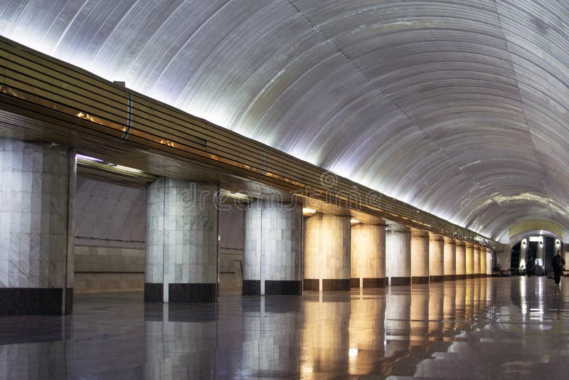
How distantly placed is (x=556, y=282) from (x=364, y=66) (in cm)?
2260

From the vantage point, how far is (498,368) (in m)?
7.00

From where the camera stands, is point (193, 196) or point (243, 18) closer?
point (243, 18)

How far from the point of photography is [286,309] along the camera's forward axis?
16.7 m

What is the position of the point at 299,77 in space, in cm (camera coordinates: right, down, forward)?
(41, -301, 1962)

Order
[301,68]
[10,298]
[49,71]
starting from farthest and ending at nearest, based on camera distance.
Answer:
[301,68], [10,298], [49,71]

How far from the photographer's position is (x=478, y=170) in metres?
43.1

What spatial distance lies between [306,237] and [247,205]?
675cm

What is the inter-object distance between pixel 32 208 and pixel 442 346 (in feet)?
30.1

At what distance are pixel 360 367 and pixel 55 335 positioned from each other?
4.99 metres

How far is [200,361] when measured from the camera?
7.48 m

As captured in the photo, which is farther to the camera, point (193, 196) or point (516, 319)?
point (193, 196)

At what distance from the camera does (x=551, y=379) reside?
6.43m

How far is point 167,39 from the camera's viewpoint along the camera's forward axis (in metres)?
15.1

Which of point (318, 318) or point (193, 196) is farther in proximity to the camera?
point (193, 196)

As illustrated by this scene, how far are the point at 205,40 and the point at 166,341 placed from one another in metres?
8.35

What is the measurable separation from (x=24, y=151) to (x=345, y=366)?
32.3ft

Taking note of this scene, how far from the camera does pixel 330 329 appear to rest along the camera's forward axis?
11242mm

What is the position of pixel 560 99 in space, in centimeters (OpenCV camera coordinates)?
(698, -227, 1855)

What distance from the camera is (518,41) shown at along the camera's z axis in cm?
1617

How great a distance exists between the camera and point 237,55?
17.0m

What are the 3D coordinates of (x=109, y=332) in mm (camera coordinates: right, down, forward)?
(-2543, 2069, 10656)

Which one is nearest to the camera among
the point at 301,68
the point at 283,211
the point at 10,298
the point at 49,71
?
the point at 49,71
